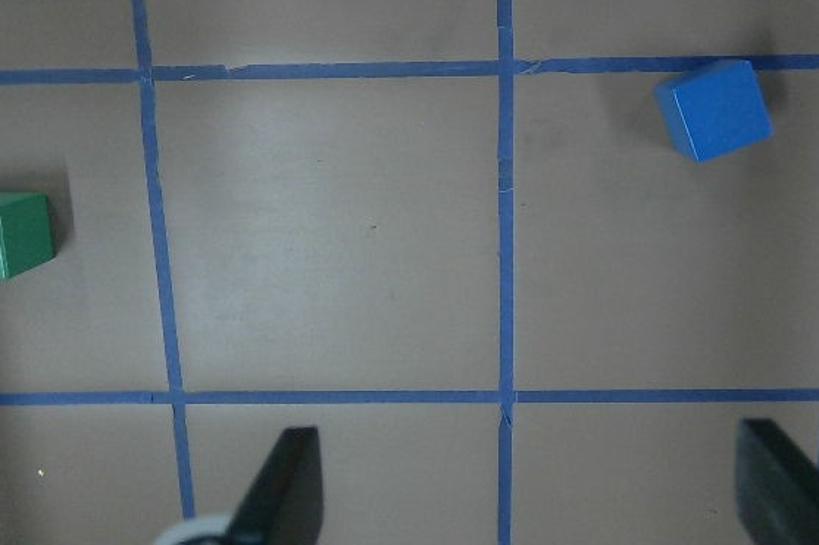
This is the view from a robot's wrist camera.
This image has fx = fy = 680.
**Question:** If a laser dot intended for the blue block at x=713, y=110 fell on the green cube at x=24, y=210, would the dot be off to the right or left of where it should be?
**Answer:** left

**Question:** Which side of the green cube at x=24, y=210 do I put my fingers on to slide it farther from the gripper, left or right, in the camera view?
**Answer:** right

**Question:** From the viewpoint of someone looking back toward the camera, is the blue block at x=713, y=110 on their left or right?
**Answer:** left

